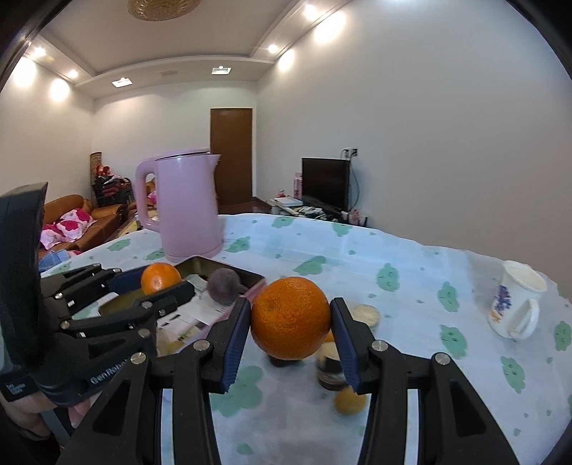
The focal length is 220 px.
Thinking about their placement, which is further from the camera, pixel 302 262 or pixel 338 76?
pixel 338 76

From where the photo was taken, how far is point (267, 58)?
2.695 metres

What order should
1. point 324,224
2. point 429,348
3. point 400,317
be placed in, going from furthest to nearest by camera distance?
1. point 324,224
2. point 400,317
3. point 429,348

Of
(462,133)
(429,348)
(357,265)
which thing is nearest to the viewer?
(429,348)

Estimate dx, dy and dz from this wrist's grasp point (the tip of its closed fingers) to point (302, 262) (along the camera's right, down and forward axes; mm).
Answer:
(26, -5, 296)

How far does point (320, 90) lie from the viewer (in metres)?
1.951

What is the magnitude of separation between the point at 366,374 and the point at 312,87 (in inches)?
108.60

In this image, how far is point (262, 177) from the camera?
392.4 centimetres

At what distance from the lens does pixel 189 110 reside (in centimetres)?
336.5

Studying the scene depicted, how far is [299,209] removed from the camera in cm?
220.7

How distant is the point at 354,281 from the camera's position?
1.191 feet

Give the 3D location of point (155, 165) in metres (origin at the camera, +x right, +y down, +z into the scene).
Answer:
(-0.273, -0.166, 0.368)

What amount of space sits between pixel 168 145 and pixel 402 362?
14.988 feet

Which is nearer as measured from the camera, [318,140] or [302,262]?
[302,262]

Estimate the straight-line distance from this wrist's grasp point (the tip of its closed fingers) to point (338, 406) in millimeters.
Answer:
113

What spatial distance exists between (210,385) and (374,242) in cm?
39.8

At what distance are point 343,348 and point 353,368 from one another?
1.5 cm

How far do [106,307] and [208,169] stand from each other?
12.46 inches

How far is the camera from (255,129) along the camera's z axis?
401.3cm

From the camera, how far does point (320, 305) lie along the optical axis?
4.28 inches

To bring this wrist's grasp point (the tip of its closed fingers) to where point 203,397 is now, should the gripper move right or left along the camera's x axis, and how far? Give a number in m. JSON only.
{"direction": "left", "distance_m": 0.028}

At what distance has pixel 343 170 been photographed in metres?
1.717

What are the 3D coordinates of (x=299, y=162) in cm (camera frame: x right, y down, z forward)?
(13.5, -105.6, 261.2)

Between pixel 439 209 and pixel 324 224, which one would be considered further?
pixel 439 209

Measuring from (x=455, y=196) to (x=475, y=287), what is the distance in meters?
1.024

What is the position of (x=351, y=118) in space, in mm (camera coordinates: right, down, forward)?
(555, -1141, 1666)

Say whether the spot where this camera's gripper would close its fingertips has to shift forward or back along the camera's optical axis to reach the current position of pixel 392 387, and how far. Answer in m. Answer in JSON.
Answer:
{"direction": "back", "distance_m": 0.076}
